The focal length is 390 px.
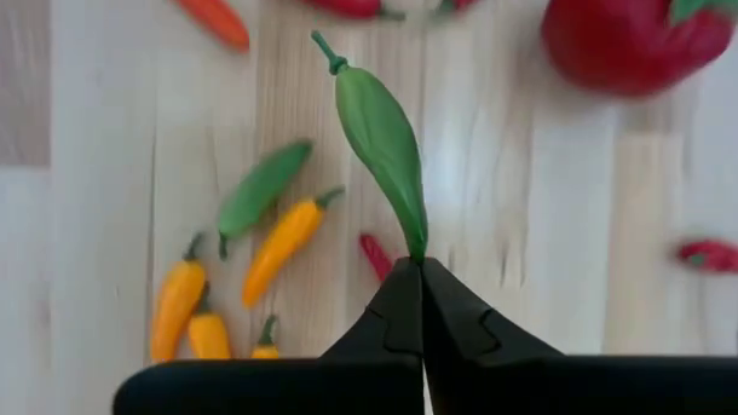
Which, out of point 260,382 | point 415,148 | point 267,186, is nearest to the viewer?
point 260,382

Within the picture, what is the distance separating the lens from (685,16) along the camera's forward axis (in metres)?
0.128

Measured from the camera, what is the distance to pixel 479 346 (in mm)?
61

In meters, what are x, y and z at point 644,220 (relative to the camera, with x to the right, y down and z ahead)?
(0.139, 0.007, 0.193)

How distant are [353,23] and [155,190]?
11.8cm

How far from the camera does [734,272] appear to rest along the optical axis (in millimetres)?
192

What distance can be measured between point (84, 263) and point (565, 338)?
0.230 m

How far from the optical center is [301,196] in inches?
7.17

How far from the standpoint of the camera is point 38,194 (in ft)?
0.574

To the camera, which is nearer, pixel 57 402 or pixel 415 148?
pixel 415 148

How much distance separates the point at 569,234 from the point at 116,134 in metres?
0.216

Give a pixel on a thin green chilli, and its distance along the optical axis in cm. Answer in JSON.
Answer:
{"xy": [384, 133], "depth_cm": 10.8}

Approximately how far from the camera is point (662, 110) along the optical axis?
192mm

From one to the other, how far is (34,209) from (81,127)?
42mm

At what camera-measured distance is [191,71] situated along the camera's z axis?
17.7cm

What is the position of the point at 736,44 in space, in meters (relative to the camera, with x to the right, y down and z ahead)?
(0.186, -0.083, 0.193)

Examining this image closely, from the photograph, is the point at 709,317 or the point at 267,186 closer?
the point at 267,186

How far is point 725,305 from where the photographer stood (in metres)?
0.198
